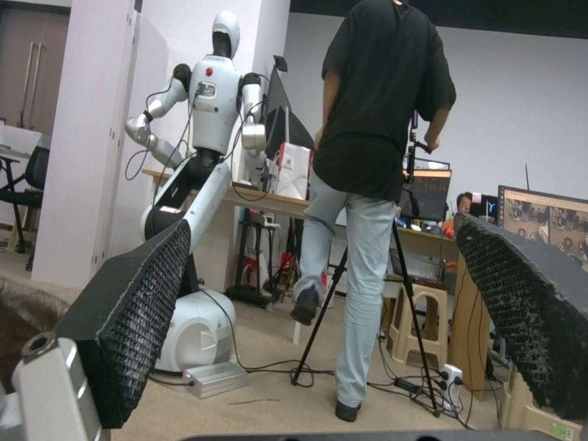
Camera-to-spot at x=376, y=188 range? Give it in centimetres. 126 cm
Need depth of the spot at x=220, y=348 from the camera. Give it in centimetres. 130 cm
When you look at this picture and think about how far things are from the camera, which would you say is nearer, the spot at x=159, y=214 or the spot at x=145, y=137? The spot at x=159, y=214
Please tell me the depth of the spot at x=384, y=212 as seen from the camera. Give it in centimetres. 130 cm
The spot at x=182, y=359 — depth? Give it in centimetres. 122 cm
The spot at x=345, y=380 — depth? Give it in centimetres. 127 cm
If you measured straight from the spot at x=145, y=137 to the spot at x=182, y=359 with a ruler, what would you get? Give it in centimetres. 91 cm
